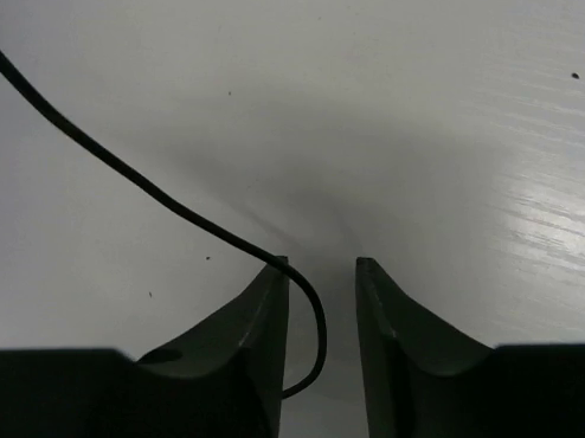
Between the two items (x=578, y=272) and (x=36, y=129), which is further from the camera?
(x=36, y=129)

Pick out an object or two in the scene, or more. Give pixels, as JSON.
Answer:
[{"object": "cable", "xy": [121, 166]}]

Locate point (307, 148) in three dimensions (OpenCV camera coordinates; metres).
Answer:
(0.005, -0.024, 0.158)

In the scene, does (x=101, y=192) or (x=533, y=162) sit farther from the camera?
(x=101, y=192)

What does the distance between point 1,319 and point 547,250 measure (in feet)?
0.69

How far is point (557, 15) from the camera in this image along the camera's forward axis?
0.13 m

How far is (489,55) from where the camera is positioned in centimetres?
13.8

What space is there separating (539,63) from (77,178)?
172 millimetres

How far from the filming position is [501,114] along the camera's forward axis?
5.42 inches

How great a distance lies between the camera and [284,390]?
162mm

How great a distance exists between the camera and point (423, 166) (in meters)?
0.15

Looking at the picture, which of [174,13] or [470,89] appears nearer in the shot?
[470,89]

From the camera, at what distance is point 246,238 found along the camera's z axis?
166 mm

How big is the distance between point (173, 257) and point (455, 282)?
0.328ft

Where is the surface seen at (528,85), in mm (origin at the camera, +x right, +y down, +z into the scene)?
(72, -41, 135)

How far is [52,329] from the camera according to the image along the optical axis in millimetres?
194

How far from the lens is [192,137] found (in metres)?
0.17

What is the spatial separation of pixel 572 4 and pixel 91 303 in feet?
0.65
